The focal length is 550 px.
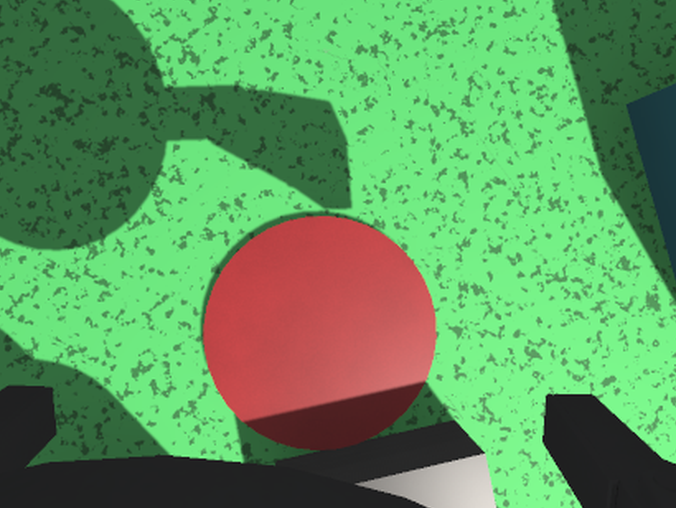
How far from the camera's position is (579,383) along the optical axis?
0.719ft

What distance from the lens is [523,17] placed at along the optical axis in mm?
215

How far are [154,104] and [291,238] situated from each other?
72mm

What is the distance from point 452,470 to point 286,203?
109mm

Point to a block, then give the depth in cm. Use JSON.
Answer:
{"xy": [417, 470], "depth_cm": 18.0}

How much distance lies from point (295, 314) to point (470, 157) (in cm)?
9.1

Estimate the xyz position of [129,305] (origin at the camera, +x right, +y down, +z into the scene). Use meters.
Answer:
(-0.078, 0.019, 0.205)

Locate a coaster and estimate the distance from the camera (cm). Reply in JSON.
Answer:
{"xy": [320, 333], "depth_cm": 20.7}

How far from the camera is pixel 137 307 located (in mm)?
206

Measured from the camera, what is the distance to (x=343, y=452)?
0.205 meters

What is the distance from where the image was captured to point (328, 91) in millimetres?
210

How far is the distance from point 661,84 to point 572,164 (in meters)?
0.050

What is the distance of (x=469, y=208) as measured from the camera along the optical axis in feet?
0.704

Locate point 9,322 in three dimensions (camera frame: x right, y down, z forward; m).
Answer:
(-0.120, 0.025, 0.202)

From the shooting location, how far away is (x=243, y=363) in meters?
0.205

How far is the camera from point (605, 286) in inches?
8.64
